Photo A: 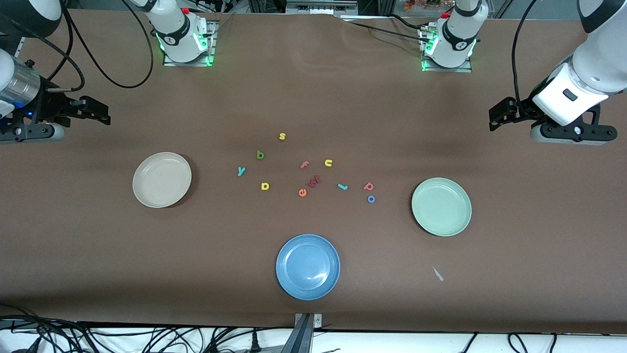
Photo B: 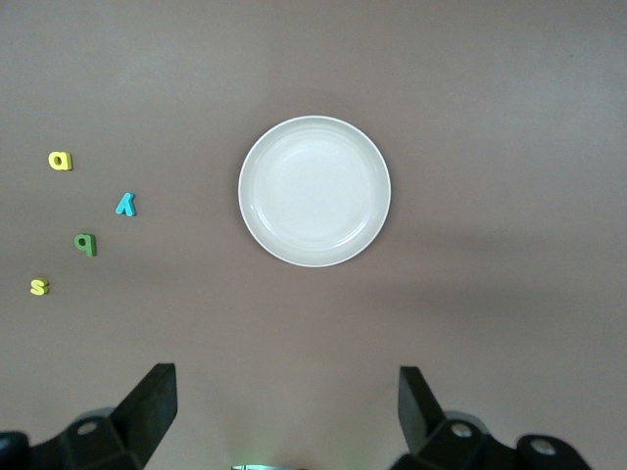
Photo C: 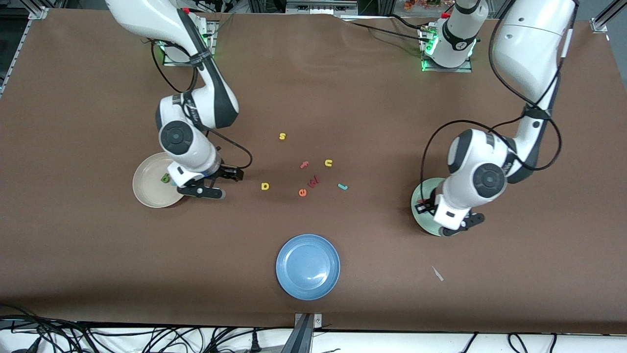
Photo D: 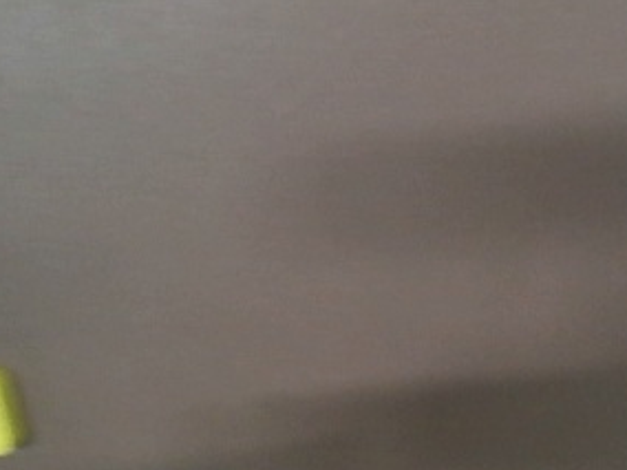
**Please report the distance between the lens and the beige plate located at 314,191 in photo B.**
Its depth is about 51.2 centimeters.

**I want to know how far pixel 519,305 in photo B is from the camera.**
I'd say 55.1 centimeters.

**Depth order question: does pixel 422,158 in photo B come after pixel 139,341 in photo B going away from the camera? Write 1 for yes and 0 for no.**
0

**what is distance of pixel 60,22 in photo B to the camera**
46.7 centimeters or so.

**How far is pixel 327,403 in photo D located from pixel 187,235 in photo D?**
Just about 6.1 centimeters.

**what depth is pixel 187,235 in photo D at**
Maybe 23.6 centimeters.

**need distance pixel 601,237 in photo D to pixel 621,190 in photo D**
Estimated: 1.4 centimeters.

